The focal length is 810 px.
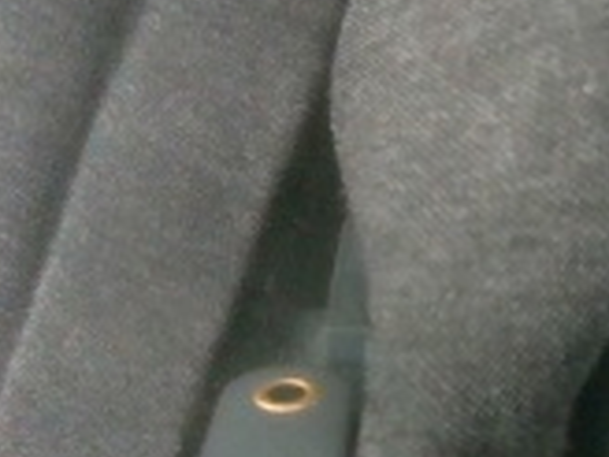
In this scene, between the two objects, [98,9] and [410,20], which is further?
[98,9]

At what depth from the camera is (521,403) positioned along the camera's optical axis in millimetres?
61

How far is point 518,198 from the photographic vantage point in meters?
0.061

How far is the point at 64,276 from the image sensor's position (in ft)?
0.356

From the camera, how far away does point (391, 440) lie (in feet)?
0.215

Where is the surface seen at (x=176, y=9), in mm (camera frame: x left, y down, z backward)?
(14, -25, -93)

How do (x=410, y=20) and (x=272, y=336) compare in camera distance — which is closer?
(x=410, y=20)

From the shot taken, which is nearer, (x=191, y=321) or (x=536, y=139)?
(x=536, y=139)

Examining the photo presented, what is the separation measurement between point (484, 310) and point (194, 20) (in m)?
0.050

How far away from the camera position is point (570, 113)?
59 mm

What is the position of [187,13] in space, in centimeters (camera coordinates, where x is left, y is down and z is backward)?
(1.3, -2.4, -9.3)

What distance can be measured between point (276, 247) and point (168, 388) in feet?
0.083

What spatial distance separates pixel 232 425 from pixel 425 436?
0.062ft

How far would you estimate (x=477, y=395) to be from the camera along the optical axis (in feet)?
0.205

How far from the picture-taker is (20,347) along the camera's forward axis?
0.117 meters

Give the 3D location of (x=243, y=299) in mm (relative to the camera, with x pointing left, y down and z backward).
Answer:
(7, 9, -101)

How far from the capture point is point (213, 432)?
74 millimetres

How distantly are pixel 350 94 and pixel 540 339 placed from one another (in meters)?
0.029

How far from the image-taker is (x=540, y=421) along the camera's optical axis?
2.42 inches

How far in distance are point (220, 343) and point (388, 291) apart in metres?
0.039

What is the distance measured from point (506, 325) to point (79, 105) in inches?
2.40
